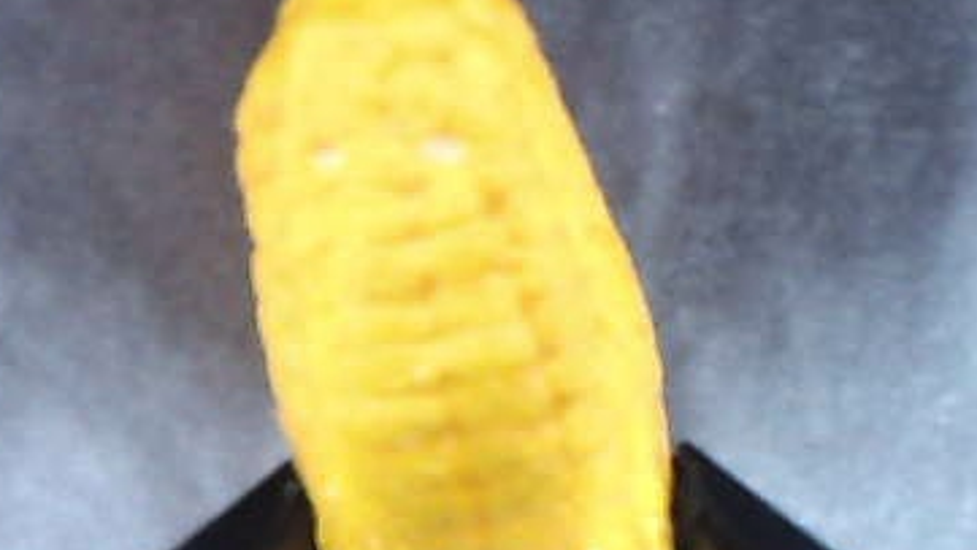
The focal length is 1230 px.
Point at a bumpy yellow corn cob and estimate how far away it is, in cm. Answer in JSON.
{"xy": [458, 331], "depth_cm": 10.8}
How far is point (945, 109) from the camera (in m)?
0.152
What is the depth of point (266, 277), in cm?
11.3
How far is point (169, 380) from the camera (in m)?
0.142
